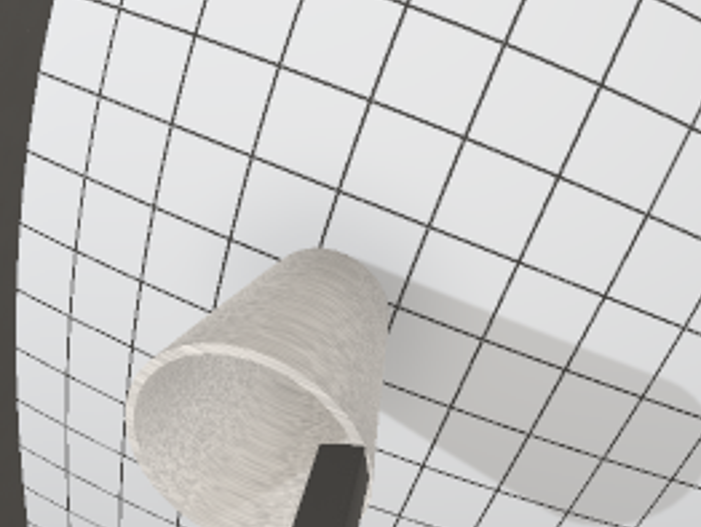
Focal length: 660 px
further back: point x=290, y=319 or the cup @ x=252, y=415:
the cup @ x=252, y=415
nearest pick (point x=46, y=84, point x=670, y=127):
point x=670, y=127
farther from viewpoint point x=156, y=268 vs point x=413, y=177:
point x=156, y=268
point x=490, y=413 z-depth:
26 cm
